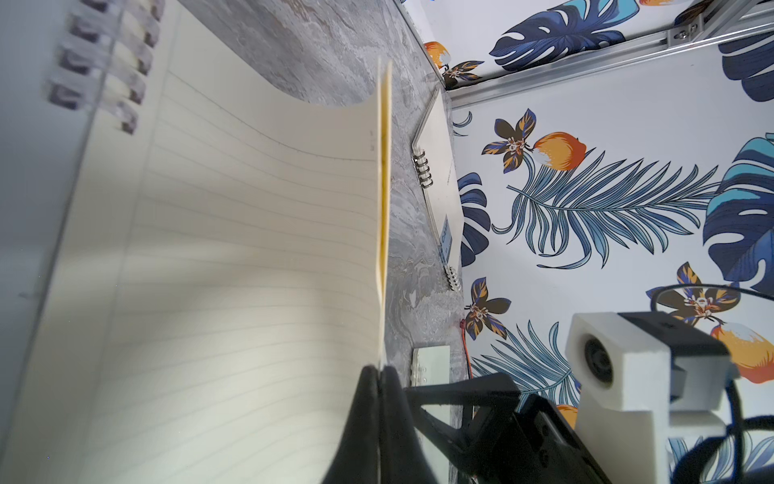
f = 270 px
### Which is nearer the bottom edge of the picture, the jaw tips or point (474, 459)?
Point (474, 459) is nearer the bottom of the picture than the jaw tips.

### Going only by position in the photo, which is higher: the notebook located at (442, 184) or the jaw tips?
The notebook located at (442, 184) is higher in the photo.

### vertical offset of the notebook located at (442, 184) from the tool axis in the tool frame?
Move 0.044 m down.

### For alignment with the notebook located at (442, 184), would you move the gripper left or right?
I'm going with right.

